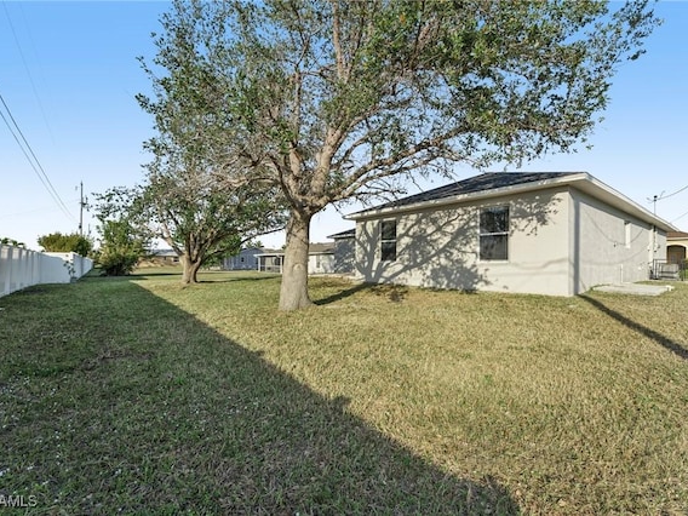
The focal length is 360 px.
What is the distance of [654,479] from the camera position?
2.33 metres

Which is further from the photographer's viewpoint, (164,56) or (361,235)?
(361,235)

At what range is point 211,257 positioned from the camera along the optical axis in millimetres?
19544

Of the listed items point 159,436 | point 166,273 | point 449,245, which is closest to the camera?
point 159,436

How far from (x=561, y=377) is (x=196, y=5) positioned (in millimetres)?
8791

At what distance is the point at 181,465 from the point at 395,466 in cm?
141

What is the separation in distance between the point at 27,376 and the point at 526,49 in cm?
838

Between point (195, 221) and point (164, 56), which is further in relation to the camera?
point (195, 221)

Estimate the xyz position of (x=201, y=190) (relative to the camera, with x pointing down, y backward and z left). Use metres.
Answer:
(-1.49, -8.03, 3.16)

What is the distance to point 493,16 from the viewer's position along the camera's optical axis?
231 inches

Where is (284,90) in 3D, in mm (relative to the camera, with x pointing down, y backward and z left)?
(-3240, -6997, 1161)

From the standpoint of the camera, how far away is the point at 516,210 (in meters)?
10.1

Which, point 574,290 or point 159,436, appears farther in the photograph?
point 574,290

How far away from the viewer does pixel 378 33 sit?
5470mm

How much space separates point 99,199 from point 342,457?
16.0 metres

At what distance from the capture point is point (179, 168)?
10359mm

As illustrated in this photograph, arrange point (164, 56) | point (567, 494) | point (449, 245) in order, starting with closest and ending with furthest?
point (567, 494) < point (164, 56) < point (449, 245)

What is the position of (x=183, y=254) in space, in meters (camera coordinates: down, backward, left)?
(-0.14, -17.57, 7.81)

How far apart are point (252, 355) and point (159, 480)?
2689mm

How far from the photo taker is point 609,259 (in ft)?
38.6

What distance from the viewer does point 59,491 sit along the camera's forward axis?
208 centimetres

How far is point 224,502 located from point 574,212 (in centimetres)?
1029

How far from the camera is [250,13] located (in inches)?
276
